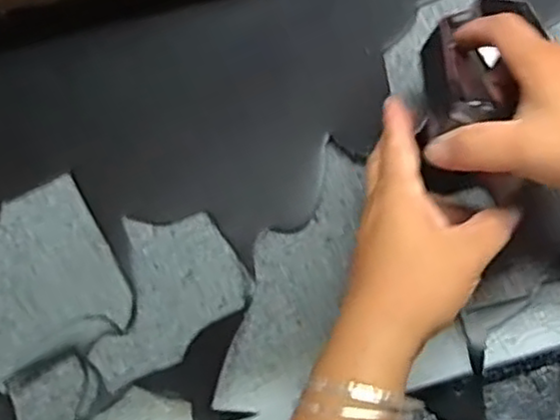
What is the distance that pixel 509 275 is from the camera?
415 millimetres

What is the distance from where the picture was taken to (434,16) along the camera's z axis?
1.589 ft

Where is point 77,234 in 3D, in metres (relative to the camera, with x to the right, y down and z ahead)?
(-0.126, 0.016, 0.468)

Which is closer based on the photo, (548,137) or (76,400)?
(548,137)

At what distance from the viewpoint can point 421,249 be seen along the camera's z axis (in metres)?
0.344

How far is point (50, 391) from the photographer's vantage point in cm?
43.6

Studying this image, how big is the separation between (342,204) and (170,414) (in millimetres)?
164

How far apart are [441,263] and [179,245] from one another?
7.29 inches

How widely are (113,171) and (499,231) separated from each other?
0.261 m

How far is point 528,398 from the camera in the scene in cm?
42.0

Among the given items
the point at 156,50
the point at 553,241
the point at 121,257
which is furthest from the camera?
the point at 156,50

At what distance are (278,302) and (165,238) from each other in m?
0.085

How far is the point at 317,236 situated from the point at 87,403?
0.167 metres

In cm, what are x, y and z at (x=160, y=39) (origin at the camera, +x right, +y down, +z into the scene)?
(-8.5, -12.6, 52.6)

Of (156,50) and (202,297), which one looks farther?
(156,50)

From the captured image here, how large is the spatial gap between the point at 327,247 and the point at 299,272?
0.024 meters

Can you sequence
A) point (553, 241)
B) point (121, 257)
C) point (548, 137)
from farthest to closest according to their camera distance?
point (121, 257)
point (553, 241)
point (548, 137)

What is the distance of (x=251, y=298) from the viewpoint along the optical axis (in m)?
0.436

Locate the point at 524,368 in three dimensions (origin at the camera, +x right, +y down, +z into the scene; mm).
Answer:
(160, 105, 426)

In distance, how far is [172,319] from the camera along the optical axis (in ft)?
1.445

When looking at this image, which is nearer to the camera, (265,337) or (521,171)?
(521,171)

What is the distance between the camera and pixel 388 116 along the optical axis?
1.323 feet

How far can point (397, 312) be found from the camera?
1.095ft
